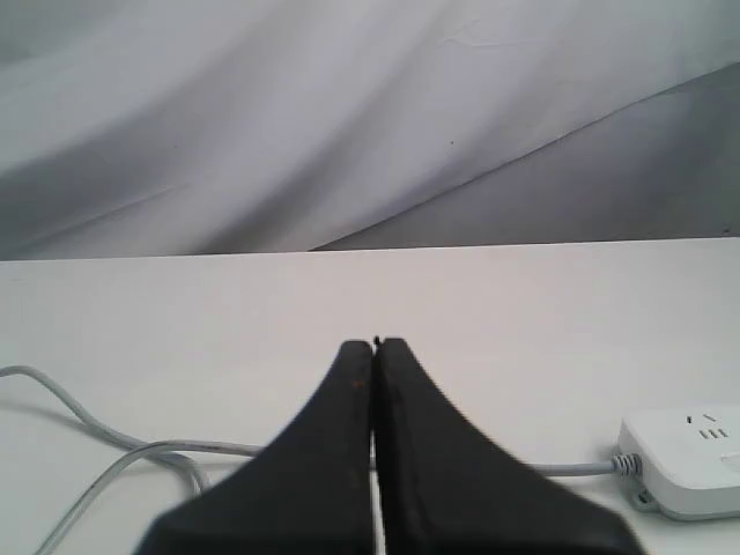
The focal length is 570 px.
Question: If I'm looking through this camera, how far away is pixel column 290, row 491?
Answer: About 6.2 centimetres.

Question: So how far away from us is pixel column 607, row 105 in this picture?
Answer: About 86.9 centimetres.

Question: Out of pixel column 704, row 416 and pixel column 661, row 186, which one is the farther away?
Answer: Pixel column 661, row 186.

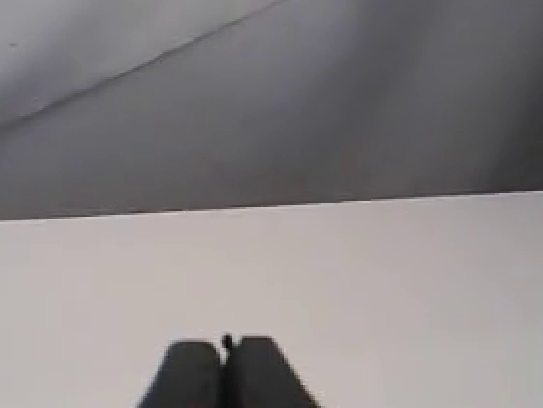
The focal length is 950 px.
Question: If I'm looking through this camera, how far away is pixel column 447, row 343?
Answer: About 58.4 centimetres.

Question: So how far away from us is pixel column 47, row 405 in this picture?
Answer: About 47.8 centimetres.

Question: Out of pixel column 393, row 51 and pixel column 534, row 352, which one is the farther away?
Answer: Pixel column 393, row 51.

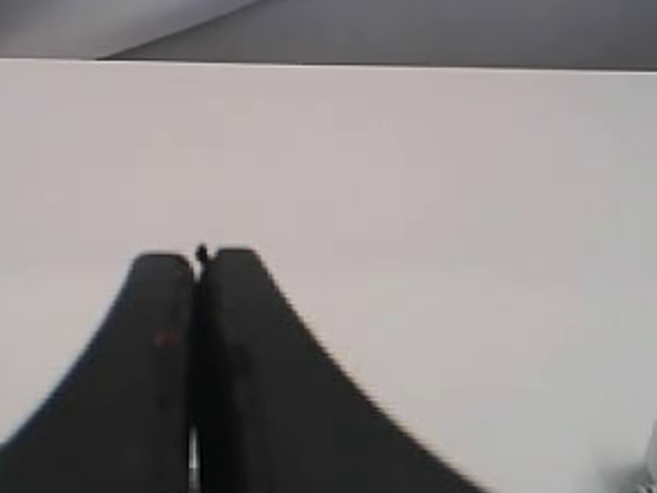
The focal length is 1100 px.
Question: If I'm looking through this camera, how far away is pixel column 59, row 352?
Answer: About 43.1 centimetres.

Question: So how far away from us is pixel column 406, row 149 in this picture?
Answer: About 60.4 centimetres.

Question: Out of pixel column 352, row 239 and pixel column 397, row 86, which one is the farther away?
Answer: Pixel column 397, row 86.

